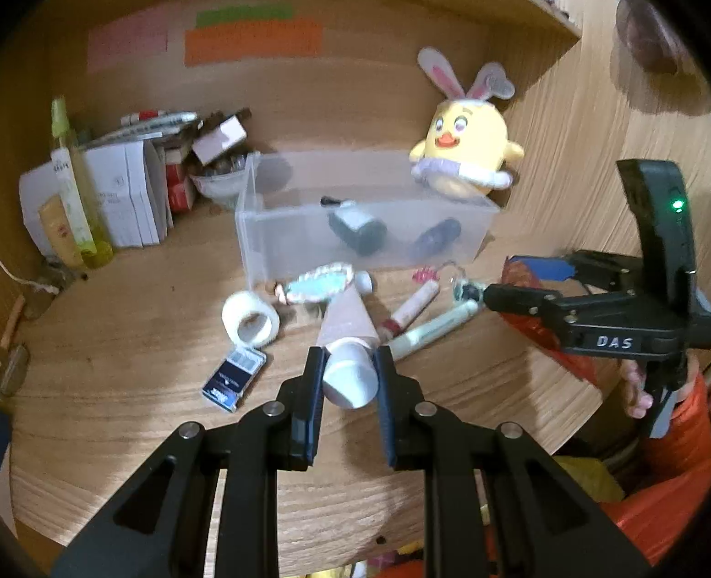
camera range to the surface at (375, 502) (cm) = 12.9
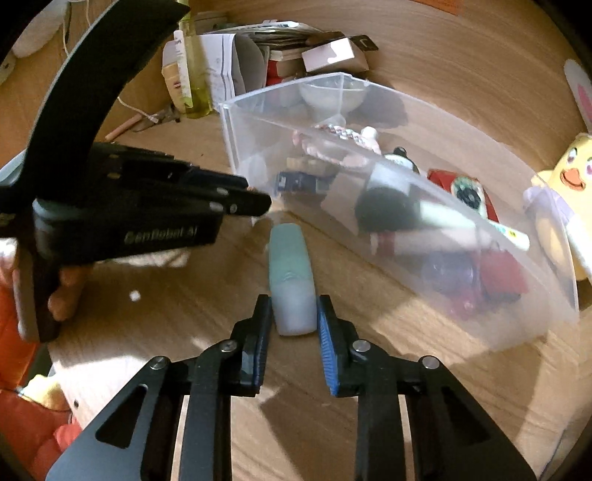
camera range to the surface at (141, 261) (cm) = 14.5
